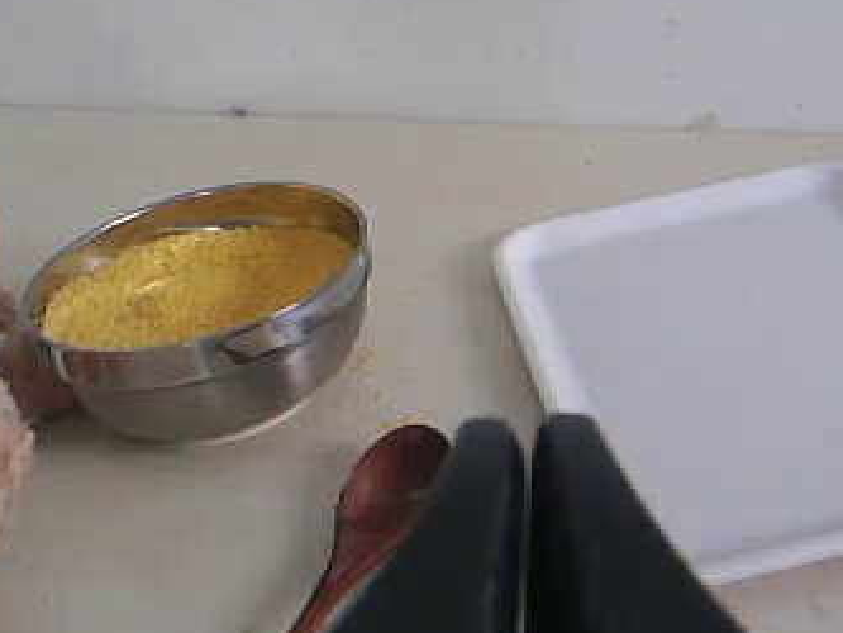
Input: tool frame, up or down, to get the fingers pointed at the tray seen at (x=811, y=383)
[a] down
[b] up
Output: a
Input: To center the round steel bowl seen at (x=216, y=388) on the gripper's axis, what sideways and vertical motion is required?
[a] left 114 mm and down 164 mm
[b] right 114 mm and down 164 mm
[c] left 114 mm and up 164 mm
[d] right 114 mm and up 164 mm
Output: a
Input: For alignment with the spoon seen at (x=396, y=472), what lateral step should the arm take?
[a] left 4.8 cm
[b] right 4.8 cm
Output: a
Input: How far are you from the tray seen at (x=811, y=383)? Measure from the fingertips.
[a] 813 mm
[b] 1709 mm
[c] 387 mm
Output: c
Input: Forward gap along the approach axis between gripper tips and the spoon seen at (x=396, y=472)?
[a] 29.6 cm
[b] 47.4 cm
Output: a
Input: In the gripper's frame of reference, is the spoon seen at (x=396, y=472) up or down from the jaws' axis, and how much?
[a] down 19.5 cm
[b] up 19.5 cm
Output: a
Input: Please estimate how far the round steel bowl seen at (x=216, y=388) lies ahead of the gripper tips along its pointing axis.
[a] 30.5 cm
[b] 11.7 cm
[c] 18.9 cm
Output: a
